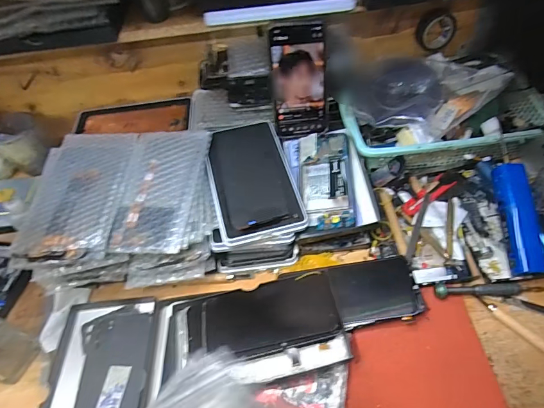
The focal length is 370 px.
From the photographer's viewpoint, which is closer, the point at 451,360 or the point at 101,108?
the point at 451,360

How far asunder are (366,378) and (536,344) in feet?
0.602

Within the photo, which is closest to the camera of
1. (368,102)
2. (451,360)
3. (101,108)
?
(451,360)

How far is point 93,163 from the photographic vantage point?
18.07 inches

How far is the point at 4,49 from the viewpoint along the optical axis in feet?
1.504

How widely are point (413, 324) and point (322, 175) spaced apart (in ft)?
0.687

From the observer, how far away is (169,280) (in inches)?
17.43

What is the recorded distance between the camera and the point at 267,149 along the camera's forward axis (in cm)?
50.8

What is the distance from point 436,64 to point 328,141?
0.208m

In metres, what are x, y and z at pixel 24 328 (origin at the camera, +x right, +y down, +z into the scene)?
(-0.300, 0.152, 0.475)

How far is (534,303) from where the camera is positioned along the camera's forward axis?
394 millimetres

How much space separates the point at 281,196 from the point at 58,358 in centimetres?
31.6

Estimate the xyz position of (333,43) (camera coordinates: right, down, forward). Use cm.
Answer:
(8.6, -22.2, 50.3)

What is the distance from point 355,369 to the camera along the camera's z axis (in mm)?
382

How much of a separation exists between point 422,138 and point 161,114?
395 mm

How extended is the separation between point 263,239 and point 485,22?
461 millimetres

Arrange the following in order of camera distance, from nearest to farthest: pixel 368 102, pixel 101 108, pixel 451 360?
pixel 451 360 → pixel 368 102 → pixel 101 108

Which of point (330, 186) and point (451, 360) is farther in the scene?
point (330, 186)

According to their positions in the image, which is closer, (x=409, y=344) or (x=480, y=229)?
(x=409, y=344)

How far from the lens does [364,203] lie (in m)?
0.465

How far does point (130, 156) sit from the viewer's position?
0.467 meters

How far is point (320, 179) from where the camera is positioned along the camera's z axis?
0.474 m

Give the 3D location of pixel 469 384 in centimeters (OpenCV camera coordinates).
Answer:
(19.9, 18.2, 35.5)
